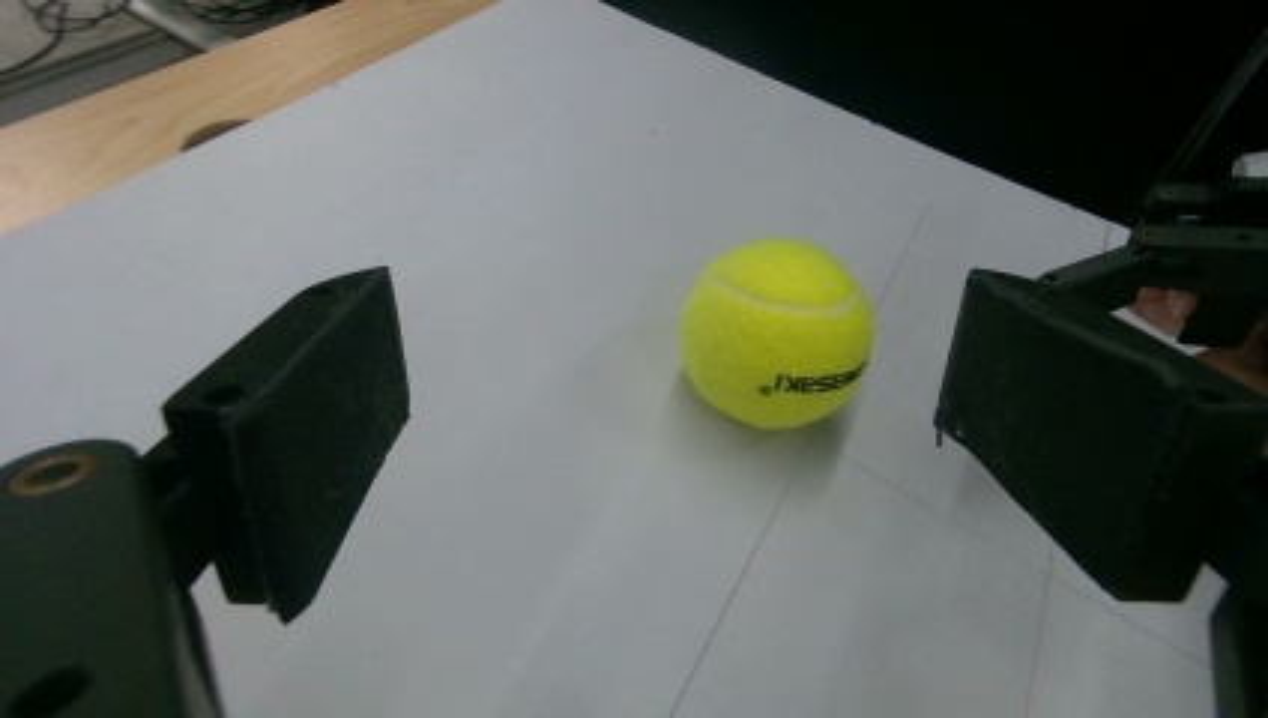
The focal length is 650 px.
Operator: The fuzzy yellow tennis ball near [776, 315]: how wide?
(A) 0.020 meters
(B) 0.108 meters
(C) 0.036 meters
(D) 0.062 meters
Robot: D
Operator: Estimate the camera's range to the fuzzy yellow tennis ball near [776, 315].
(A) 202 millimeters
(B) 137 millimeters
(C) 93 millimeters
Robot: A
